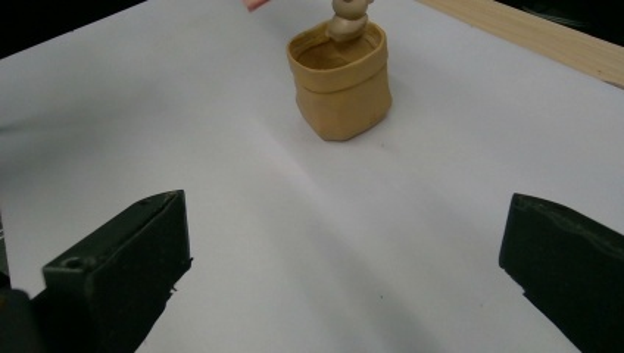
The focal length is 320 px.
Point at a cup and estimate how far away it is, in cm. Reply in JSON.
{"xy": [340, 81], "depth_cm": 23.4}
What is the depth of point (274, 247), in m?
0.239
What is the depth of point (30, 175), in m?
0.316
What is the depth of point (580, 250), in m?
0.064
